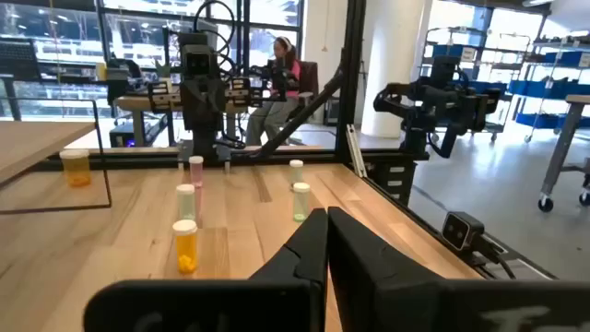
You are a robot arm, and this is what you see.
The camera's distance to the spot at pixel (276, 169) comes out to 75 cm.
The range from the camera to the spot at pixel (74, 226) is 45 cm.
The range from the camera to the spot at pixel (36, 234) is 42 cm.
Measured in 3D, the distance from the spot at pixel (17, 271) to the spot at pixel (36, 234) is 9 cm.
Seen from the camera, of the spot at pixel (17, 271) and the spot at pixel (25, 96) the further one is the spot at pixel (25, 96).
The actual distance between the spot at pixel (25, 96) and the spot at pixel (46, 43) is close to 70 cm.
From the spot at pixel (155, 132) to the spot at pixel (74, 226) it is 236 cm.
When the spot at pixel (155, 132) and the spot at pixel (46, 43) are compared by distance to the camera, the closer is the spot at pixel (155, 132).
